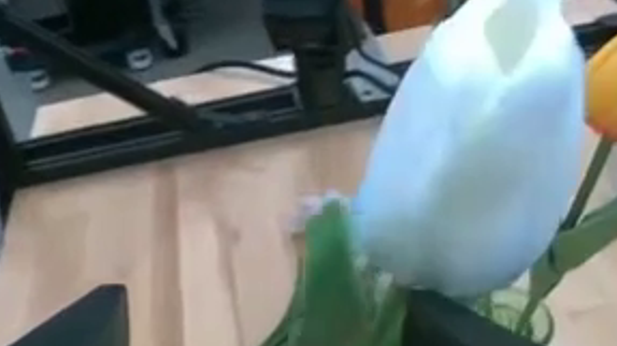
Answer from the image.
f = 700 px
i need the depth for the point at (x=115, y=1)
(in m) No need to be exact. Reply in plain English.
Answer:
The camera sees the point at (x=115, y=1) at a depth of 2.88 m.
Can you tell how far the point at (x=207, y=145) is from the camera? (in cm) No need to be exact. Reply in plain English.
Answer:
The distance between the lens and the point at (x=207, y=145) is 75 cm.
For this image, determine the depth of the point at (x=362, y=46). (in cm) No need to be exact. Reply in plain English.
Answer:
The point at (x=362, y=46) has a depth from the camera of 83 cm.
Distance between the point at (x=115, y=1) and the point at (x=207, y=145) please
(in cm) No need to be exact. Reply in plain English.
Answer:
The distance from the point at (x=115, y=1) to the point at (x=207, y=145) is 235 cm.
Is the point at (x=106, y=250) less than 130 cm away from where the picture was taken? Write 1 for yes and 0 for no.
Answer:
1
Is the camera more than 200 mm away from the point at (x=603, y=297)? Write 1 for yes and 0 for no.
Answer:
1
